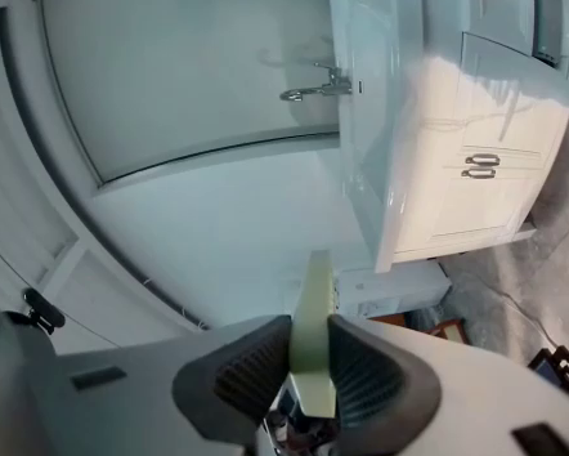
### In this image, which is closer: point (x=359, y=183) or point (x=198, y=226)?
Going with point (x=359, y=183).

### please estimate depth for point (x=138, y=308)
That's 183.8 centimeters.

### Could you check which is nearer to the camera, point (x=218, y=65) or point (x=478, y=134)?
Point (x=478, y=134) is in front.

